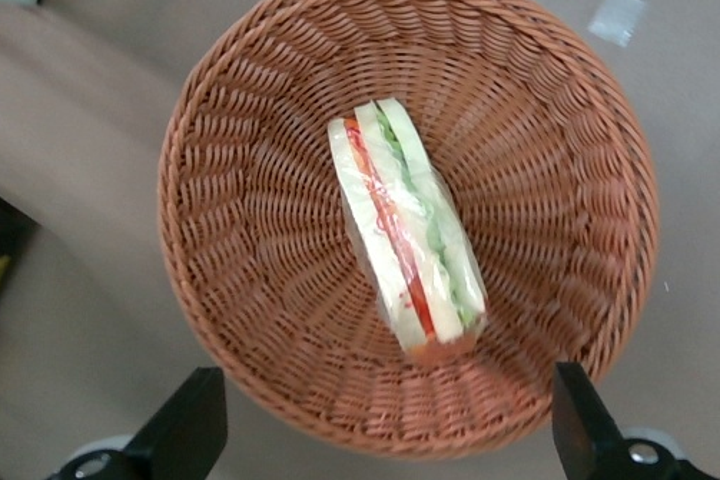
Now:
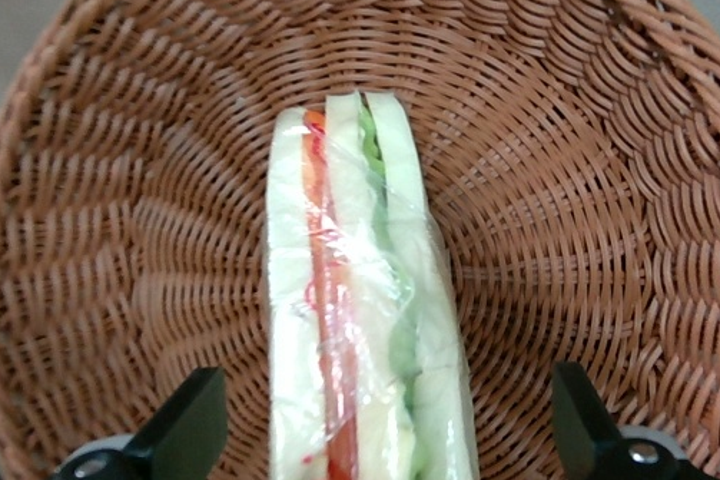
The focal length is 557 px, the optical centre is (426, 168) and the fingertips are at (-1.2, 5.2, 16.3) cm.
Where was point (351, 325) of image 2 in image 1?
[405, 233]
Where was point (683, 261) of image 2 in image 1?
[587, 160]
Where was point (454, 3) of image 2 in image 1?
[418, 30]
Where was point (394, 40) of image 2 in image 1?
[386, 61]
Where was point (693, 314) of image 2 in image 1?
[598, 189]
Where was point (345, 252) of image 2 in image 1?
[391, 198]
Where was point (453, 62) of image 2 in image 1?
[426, 67]
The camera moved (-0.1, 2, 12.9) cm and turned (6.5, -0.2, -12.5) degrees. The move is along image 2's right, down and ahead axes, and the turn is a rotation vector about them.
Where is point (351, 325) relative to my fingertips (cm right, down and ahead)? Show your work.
Same point in image 1: (405, 233)
Lens distortion: small, but the parallax is too slight for a reliable depth
Estimated depth ≈ 14.3 cm
Right of the camera = (x − centre x) × depth / focal length = (351 − 426) × 14.3 / 557 = -1.9 cm
Down from the camera = (y − centre y) × depth / focal length = (325 − 168) × 14.3 / 557 = 4.0 cm
From the fingertips = (right, down, depth) − fingertips = (-1.9, 4.0, 14.3) − (-1.2, 5.2, 16.3) = (-0.7, -1.2, -2.0) cm
Would closing now pinch that exact spot? maybe
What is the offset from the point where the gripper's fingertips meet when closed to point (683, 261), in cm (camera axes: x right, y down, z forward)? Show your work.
Same point in image 1: (587, 160)
Lens distortion: small
Corrected for the turn = (587, 160) rotated by (-6.5, 0.2, 12.5) degrees = (581, 259)
Parallax in x = 581 − 683 = -102 px
Pixels from centre = 581 − 426 = 155 px
Depth = (focal length × move right − pixels from centre × move ahead) / parallax = (557 × (-0.1) − 155 × 12.9) / (-102) = (-55.7 − 1999.5) / (-102) = -2055.2 / (-102) = 20.1 cm
Right of the camera = (x − centre x) × depth / focal length = (683 − 426) × 20.1 / 557 = 9.3 cm
Down from the camera = (y − centre y) × depth / focal length = (261 − 168) × 20.1 / 557 = 3.4 cm
From the fingertips = (right, down, depth) − fingertips = (9.3, 3.4, 20.1) − (-1.2, 5.2, 16.3) = (10.5, -1.8, 3.8) cm
Would closing now pinch that exact spot? no
